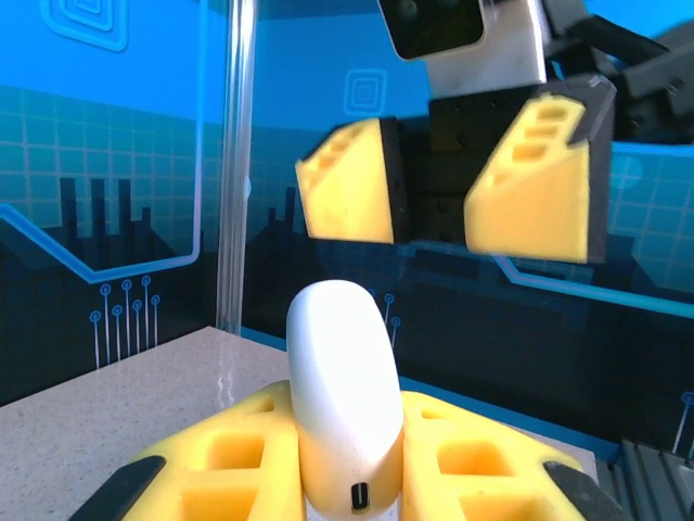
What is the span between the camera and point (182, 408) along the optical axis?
58.0 cm

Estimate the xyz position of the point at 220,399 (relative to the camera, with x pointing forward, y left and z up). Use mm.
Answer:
(610, 183, -203)

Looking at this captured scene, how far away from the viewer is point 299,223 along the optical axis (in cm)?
80.7

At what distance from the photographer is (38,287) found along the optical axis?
1.852 ft

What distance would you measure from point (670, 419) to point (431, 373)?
339 millimetres

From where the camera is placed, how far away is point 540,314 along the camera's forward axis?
25.06 inches

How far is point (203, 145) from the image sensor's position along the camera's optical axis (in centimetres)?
77.9

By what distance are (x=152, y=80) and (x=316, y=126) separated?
0.275 meters

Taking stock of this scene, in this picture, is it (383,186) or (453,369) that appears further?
(453,369)

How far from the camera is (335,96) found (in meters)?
0.737

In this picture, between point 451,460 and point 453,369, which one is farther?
point 453,369

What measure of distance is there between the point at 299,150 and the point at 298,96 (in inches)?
3.81

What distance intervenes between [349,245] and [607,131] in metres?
0.645

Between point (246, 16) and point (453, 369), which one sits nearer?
point (453, 369)

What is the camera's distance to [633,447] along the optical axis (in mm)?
590

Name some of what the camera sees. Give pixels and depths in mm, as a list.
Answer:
- case (342, 391): 70 mm

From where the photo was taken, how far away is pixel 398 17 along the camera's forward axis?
16.9cm

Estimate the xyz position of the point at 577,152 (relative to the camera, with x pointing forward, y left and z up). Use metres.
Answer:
(0.110, -0.061, 0.028)
